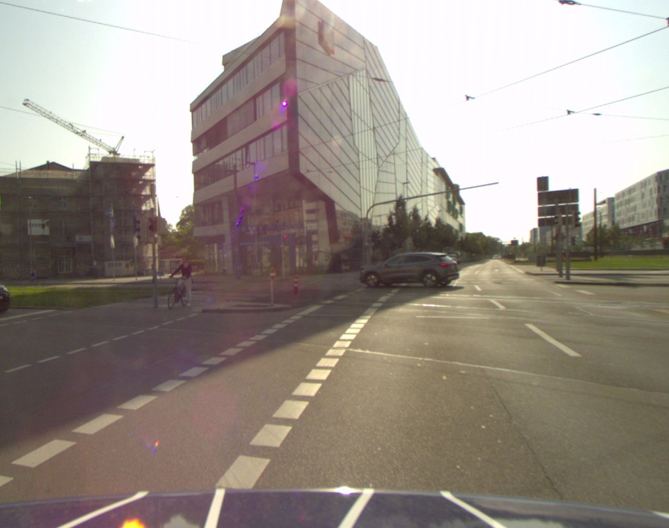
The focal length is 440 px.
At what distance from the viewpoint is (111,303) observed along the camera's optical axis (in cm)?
1657

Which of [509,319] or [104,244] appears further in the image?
[104,244]

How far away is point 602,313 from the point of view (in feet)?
40.8

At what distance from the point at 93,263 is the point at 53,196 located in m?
9.67

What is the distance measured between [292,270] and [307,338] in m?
32.9

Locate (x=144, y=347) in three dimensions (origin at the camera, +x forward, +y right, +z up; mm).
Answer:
(8308, -3886, -1707)

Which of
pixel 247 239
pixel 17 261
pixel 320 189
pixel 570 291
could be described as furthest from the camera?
pixel 17 261

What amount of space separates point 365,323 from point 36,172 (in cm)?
5578

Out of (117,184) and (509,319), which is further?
(117,184)

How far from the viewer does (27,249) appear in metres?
46.4

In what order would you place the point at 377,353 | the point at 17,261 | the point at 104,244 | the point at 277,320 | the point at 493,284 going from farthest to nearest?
the point at 104,244
the point at 17,261
the point at 493,284
the point at 277,320
the point at 377,353

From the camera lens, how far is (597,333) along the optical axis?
9.50 metres

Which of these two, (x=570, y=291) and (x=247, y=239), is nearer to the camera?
(x=570, y=291)

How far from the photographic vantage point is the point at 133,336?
9430 mm

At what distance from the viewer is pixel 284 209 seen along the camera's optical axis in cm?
5358

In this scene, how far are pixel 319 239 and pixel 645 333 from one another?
114 ft

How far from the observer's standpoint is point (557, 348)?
8.19 m

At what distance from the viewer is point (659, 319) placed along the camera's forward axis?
37.5 ft

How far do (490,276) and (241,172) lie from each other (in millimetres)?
22192

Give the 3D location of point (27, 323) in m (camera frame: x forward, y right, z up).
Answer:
(11.73, -9.49, -1.86)

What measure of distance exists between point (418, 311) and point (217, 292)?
491 inches

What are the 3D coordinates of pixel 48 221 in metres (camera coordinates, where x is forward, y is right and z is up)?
(46.71, -34.55, 5.33)

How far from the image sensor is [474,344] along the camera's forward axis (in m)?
8.53
